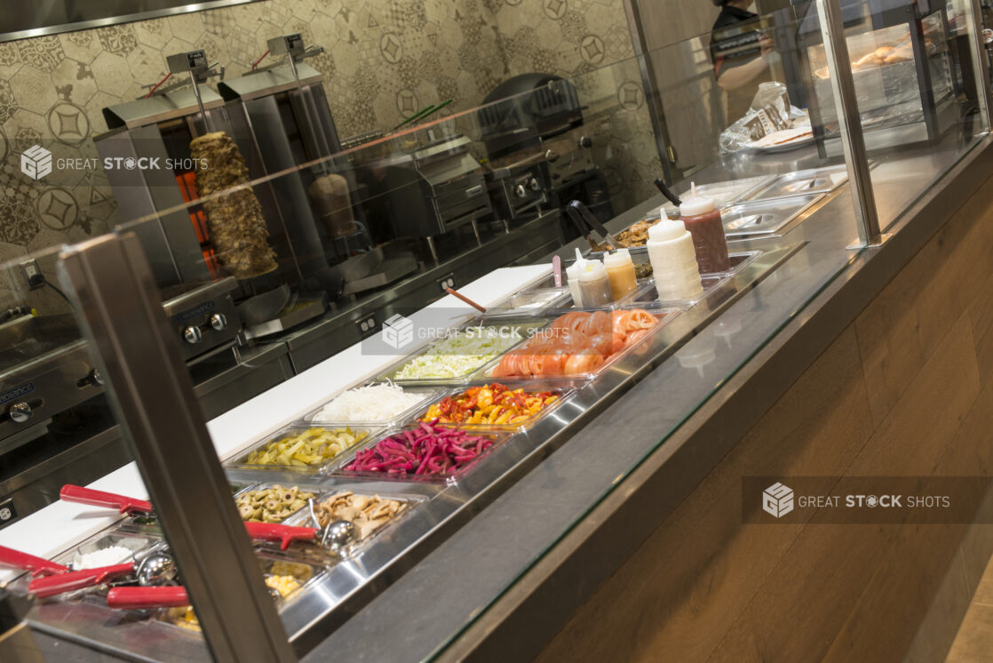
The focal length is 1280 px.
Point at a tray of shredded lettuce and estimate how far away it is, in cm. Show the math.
Location: (459, 354)
Endpoints: (388, 378), (527, 331)
Span in the image = sqrt((527 - 388)**2 + (378 - 331)**2) = 147 px
True span ~ 22.1 cm
Distance = focal length * true span / span in the image = 1280 * 22.1 / 147 = 192.4 cm
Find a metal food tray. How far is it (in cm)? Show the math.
Location: (599, 370)
Endpoints: (473, 378), (680, 312)
Span in the image = sqrt((680 - 473)**2 + (378 - 312)**2) = 217 px
True span ~ 29.8 cm
Distance = focal length * true span / span in the image = 1280 * 29.8 / 217 = 175.8 cm
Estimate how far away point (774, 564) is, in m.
1.664
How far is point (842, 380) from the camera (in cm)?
184.1
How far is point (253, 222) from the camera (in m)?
1.527
